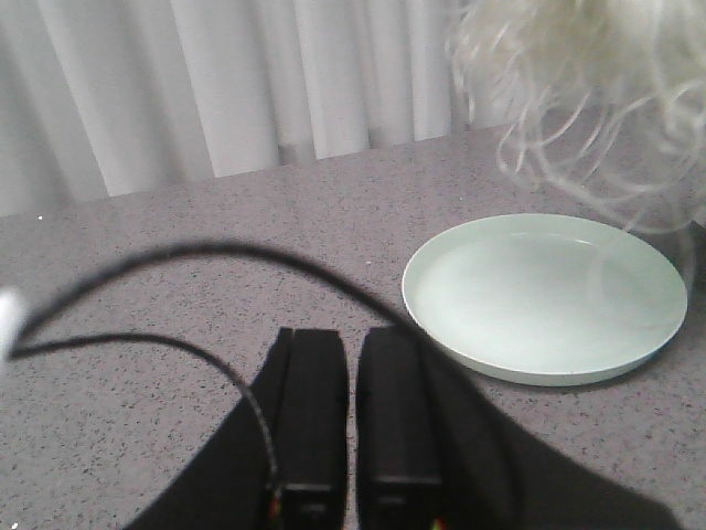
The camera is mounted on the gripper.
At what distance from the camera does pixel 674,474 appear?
0.264 m
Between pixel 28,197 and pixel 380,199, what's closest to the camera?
Pixel 380,199
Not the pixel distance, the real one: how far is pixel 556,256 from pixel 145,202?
0.464 m
